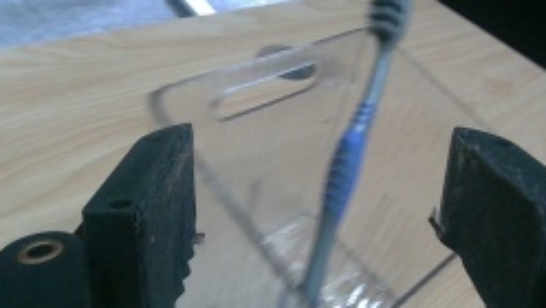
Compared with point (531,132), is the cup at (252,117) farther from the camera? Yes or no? No.
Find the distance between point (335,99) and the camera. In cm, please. 22.4 centimetres.
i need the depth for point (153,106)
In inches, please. 5.7 inches.
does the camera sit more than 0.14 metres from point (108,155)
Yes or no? Yes.
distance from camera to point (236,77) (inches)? 6.4 inches.
